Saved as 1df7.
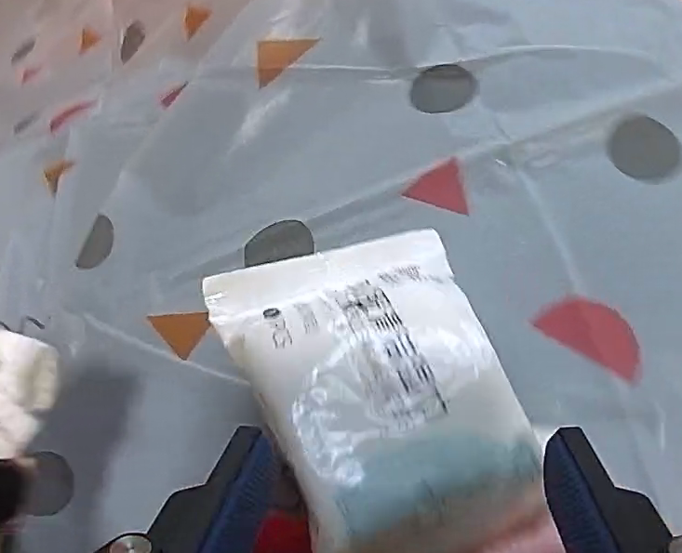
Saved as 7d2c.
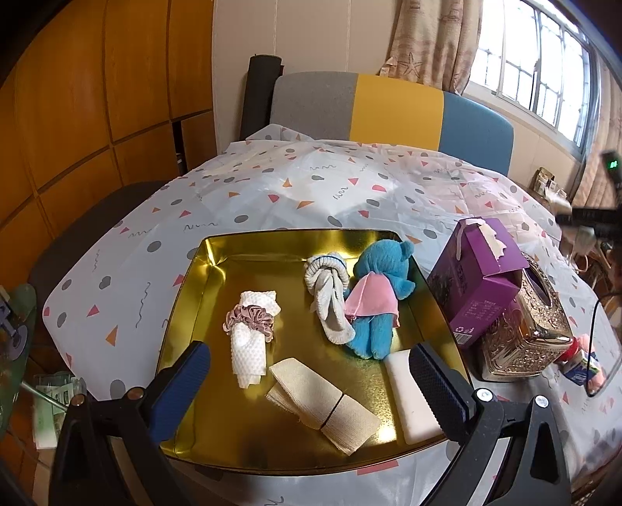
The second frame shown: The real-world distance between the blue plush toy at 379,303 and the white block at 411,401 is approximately 4.3 inches.
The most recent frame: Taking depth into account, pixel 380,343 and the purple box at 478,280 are 4.5 inches apart.
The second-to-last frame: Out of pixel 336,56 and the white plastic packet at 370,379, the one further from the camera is pixel 336,56.
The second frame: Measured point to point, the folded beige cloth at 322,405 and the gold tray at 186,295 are 7.4 inches apart.
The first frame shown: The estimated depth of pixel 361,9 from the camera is 10.2 inches.
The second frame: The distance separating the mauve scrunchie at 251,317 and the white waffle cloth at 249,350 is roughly 1.3 inches.
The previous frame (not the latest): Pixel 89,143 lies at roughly 12.5 inches from the camera.
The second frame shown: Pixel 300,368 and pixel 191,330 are 5.6 inches apart.
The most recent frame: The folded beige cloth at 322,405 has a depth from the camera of 6.9 inches.
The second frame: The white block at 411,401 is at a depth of 7.1 inches.
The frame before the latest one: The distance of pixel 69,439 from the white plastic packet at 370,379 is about 6.1 inches.
